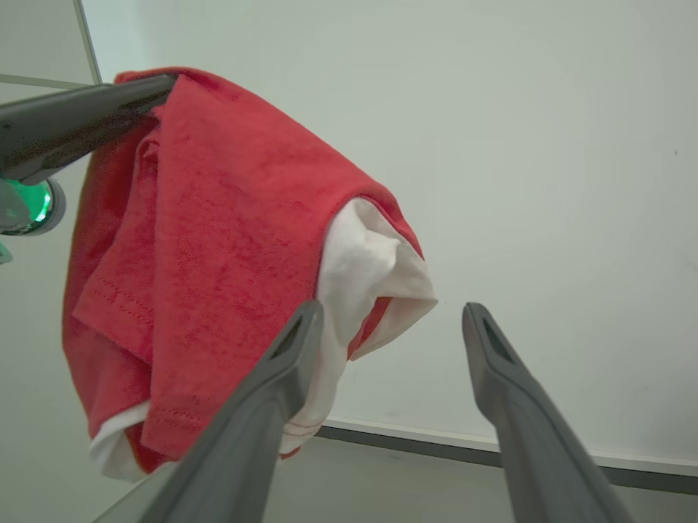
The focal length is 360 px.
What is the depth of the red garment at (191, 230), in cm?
16.8
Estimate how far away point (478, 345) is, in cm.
9.3
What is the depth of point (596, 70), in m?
0.48
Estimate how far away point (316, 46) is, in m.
0.62
